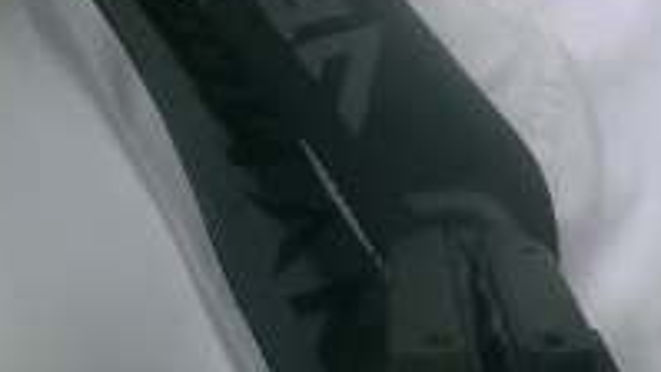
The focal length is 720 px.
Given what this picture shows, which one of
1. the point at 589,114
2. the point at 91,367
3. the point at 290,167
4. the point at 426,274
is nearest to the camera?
the point at 426,274

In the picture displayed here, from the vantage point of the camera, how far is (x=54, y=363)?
0.484ft

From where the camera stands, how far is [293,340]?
0.341ft

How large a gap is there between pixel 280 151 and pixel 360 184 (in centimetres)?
2.2

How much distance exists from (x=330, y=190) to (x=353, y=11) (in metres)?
0.03

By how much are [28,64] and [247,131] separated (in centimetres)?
9.3

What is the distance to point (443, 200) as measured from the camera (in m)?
0.10

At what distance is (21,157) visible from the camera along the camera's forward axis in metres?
0.18

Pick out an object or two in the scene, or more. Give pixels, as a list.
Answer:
- band (327, 61)

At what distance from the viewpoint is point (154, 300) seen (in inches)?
6.04

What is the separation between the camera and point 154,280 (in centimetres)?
15.6

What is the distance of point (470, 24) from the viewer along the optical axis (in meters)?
0.19

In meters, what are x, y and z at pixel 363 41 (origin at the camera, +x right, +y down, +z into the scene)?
(0.006, -0.023, 0.119)

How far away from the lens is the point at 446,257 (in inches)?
3.68

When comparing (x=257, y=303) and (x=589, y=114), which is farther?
(x=589, y=114)

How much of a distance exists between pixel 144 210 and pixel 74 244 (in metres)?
0.02

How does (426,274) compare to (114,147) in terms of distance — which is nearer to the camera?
(426,274)

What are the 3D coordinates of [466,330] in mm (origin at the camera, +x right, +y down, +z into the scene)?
(16, 17, 81)
